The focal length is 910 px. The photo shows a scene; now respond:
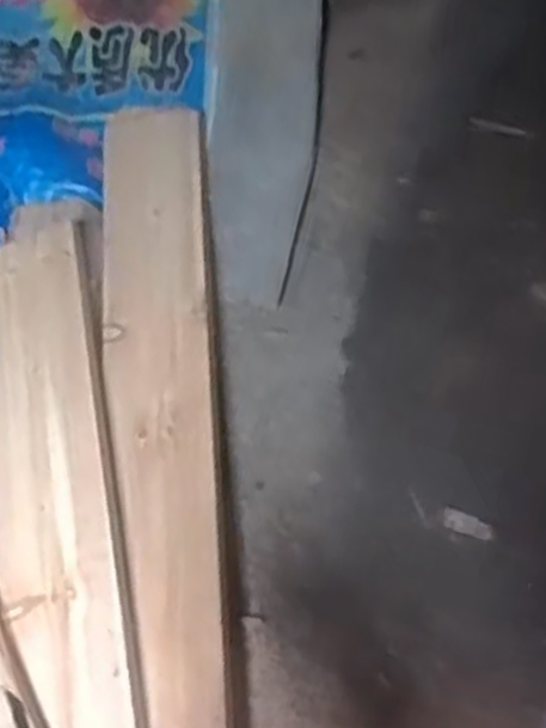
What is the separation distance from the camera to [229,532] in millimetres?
946

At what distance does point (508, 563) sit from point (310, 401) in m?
0.291

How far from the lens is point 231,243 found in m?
1.133

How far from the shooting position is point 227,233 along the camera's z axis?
114.0cm

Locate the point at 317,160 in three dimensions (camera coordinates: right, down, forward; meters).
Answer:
(0.058, -0.245, 1.156)

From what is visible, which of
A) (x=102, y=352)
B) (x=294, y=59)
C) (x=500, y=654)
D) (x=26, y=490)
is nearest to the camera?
(x=500, y=654)

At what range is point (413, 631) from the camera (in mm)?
872

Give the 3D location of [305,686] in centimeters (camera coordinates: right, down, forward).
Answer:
(3.1, 32.0, 87.0)

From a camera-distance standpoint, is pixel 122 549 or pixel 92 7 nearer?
pixel 122 549

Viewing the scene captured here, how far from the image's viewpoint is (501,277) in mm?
1055

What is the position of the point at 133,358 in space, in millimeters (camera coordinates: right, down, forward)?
(-152, -3, 1040)

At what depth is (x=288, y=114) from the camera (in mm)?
1168

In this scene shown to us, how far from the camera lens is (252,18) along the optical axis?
120.1 centimetres

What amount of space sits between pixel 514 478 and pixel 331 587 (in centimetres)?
22.6

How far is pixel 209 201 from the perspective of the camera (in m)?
1.153

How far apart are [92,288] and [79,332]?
6.6 cm

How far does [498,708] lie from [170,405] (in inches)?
18.31

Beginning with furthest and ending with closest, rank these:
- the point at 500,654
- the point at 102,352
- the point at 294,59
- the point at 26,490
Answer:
the point at 294,59, the point at 102,352, the point at 26,490, the point at 500,654

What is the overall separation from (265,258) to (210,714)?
52.7cm

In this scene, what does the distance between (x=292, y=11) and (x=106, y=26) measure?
0.793 feet

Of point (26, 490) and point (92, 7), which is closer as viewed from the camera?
point (26, 490)

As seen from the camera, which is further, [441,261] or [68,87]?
[68,87]

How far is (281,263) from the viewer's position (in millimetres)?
1097
